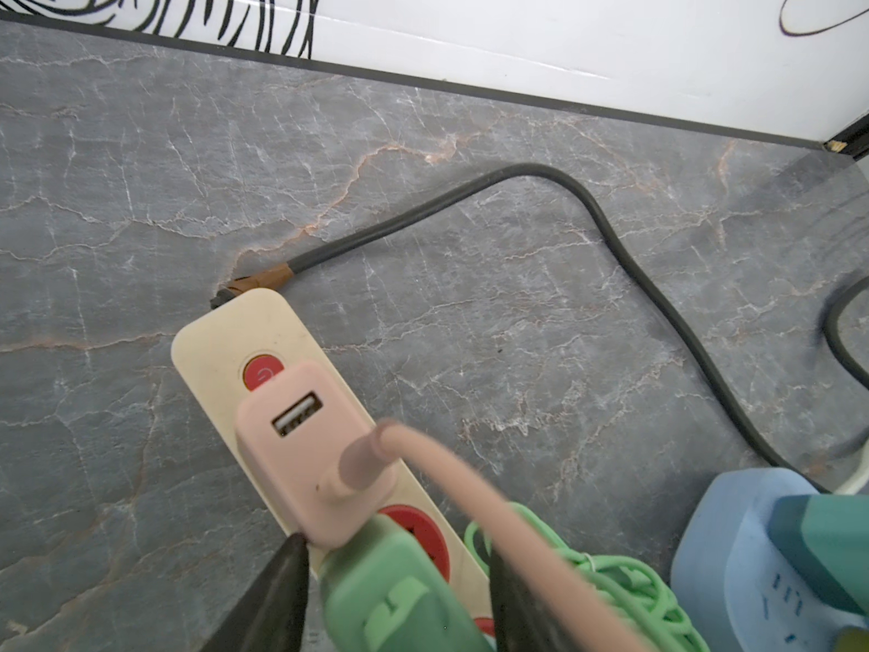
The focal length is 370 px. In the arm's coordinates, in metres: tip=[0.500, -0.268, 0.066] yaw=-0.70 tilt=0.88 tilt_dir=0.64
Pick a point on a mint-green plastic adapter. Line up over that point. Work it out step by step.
Mint-green plastic adapter: at (390, 608)
Where the gripper would land: (400, 545)
Offset right in the image ≈ -0.004 m
Offset up in the image ≈ -0.010 m
Image right, in the arm's axes = (cos(yaw), sin(yaw)) = (cos(-0.70), sin(-0.70)) = (0.765, -0.644)
Image up, in the arm's axes = (-sin(yaw), cos(yaw)) = (0.644, 0.765)
Move = offset right × image right + offset up × image up = -0.004 × (0.765, -0.644) + (-0.010) × (0.644, 0.765) = (-0.010, -0.005) m
New position = tip + move = (0.500, -0.268) + (-0.010, -0.005) = (0.490, -0.273) m
Length of the move = √((-0.010)² + (-0.005)²) = 0.011 m
Lined up before moving (within 0.02 m)? 0.011 < 0.02, so yes
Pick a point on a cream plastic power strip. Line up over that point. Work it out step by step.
Cream plastic power strip: at (241, 333)
Where the gripper would land: (400, 545)
Offset right in the image ≈ -0.051 m
Offset up in the image ≈ 0.063 m
Image right, in the arm's axes = (cos(yaw), sin(yaw)) = (cos(-0.70), sin(-0.70)) = (0.765, -0.644)
Image up, in the arm's axes = (-sin(yaw), cos(yaw)) = (0.644, 0.765)
Move = offset right × image right + offset up × image up = -0.051 × (0.765, -0.644) + 0.063 × (0.644, 0.765) = (0.002, 0.081) m
New position = tip + move = (0.500, -0.268) + (0.002, 0.081) = (0.502, -0.187) m
Length of the move = √(0.002² + 0.081²) = 0.081 m
Lined up before moving (within 0.02 m)? 0.081 ≥ 0.02, so no
